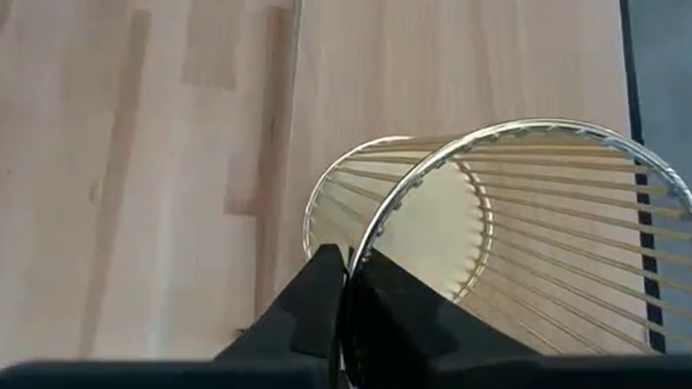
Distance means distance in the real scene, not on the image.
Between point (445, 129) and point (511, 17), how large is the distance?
0.138m

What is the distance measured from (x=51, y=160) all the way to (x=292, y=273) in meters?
0.195

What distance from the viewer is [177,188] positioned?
1.106ft

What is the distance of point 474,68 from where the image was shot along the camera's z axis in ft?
1.418

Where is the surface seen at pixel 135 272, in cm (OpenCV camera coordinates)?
(-15.1, 5.6, 31.7)

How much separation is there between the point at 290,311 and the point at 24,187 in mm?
321

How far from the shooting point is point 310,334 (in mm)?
65

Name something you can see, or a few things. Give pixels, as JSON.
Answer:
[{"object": "gold wire cup", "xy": [517, 255]}]

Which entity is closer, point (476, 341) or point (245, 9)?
point (476, 341)

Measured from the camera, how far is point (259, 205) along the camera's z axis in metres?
0.352

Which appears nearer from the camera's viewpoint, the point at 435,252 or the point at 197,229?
the point at 435,252

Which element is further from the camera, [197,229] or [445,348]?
[197,229]

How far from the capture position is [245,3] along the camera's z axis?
387mm

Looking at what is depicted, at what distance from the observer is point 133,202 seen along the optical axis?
0.325 meters

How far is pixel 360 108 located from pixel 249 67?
99 mm

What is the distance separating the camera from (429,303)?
0.252ft

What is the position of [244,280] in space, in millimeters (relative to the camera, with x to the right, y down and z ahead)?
(-76, 64, 337)

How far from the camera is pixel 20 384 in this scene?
0.031 meters
